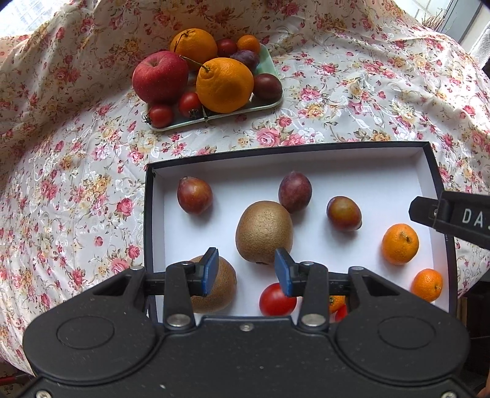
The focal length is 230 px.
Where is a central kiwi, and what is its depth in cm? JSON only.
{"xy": [264, 232], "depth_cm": 19.4}
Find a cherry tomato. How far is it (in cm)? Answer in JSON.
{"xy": [276, 302], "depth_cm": 19.3}
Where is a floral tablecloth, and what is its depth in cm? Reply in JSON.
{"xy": [352, 101], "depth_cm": 27.9}
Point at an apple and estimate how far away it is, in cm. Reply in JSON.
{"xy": [159, 76], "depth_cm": 23.4}
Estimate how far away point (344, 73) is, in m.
0.300
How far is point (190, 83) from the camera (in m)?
0.307
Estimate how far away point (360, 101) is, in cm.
28.0
